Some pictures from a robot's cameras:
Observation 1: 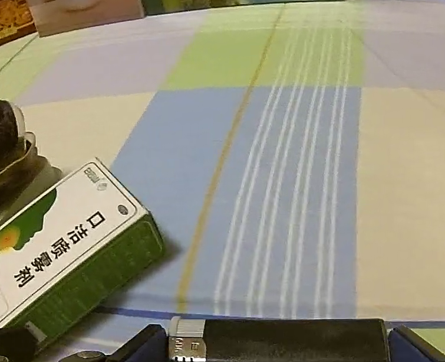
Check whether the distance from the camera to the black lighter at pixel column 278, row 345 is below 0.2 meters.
yes
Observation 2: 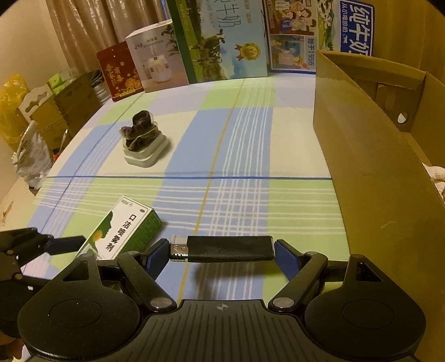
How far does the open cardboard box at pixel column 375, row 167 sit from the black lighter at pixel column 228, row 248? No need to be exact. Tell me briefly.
Roughly 0.12 meters in a straight line.
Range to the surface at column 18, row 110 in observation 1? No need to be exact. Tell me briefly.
0.23 meters, roughly.
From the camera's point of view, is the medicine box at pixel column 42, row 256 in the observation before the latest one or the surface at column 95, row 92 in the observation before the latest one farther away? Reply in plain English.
The surface at column 95, row 92 in the observation before the latest one, I'd say.
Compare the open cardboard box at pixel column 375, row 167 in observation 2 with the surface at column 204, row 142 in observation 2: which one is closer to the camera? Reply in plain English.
Closer: the open cardboard box at pixel column 375, row 167 in observation 2
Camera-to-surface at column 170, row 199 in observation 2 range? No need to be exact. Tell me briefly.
Roughly 0.25 meters.
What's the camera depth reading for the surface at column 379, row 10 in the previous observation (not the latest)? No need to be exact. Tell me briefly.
Roughly 0.37 meters from the viewpoint.
